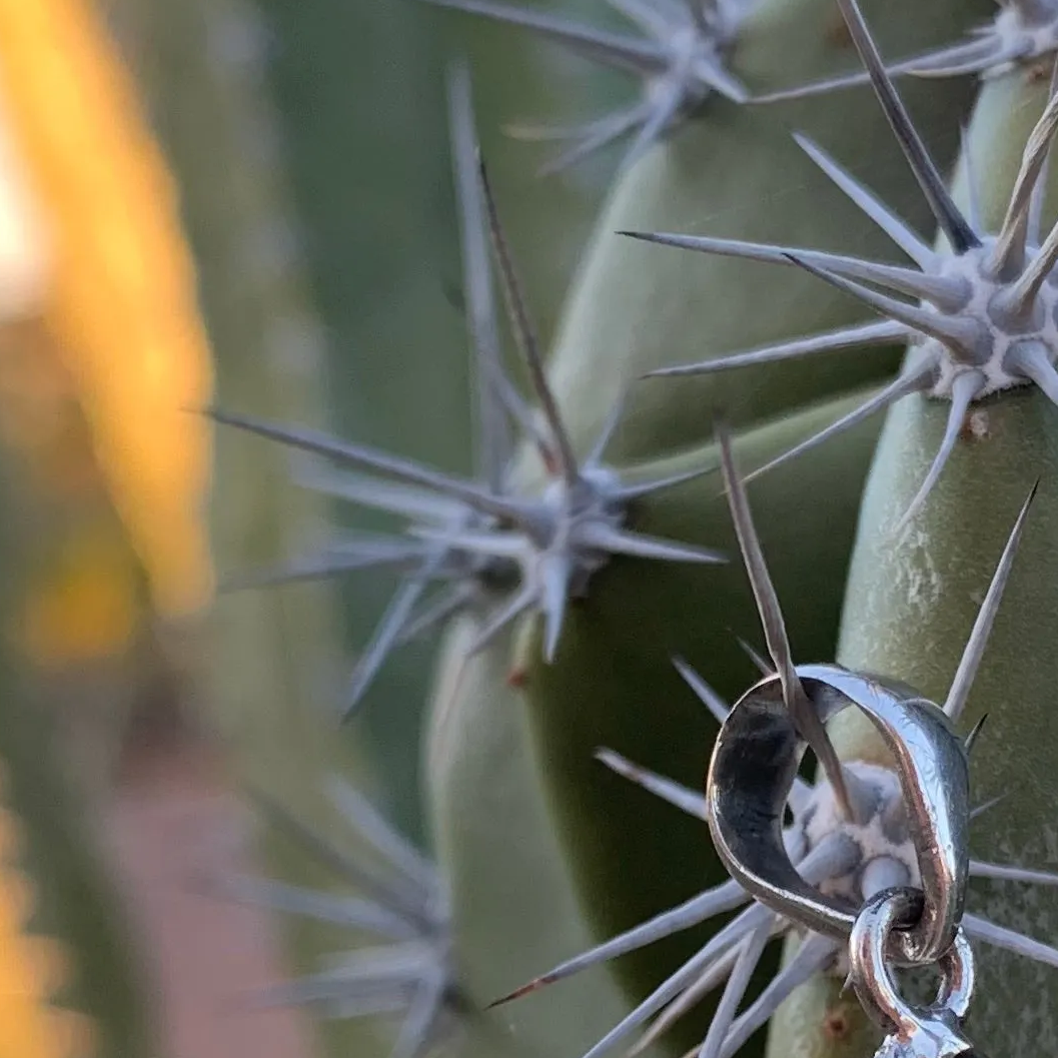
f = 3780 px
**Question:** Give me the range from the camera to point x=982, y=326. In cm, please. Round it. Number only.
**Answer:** 12

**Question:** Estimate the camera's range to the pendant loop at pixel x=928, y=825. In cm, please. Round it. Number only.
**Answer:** 12

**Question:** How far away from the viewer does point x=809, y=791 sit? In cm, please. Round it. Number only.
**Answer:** 13

